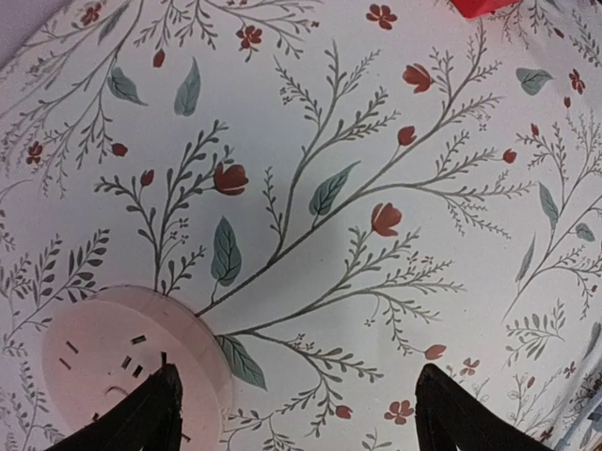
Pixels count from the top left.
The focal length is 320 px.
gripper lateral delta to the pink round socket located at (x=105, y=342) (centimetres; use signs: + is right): -8.5
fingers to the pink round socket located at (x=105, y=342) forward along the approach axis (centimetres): 2.1
